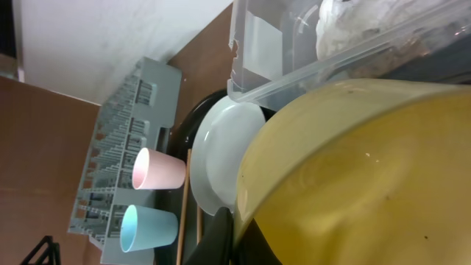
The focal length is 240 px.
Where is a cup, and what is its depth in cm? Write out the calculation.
Location: (159, 170)
Endpoints: (159, 152), (159, 188)
Apparent span = 188 − 152 = 36 px
Physical span ≈ 6.7 cm
Depth = focal length × physical span ÷ apparent span = 240 × 6.7 ÷ 36 = 44.7 cm
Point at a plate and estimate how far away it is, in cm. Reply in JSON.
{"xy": [232, 122], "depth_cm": 39.3}
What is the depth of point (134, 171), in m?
0.47
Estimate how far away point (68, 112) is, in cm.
104.5
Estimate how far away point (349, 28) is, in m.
0.25
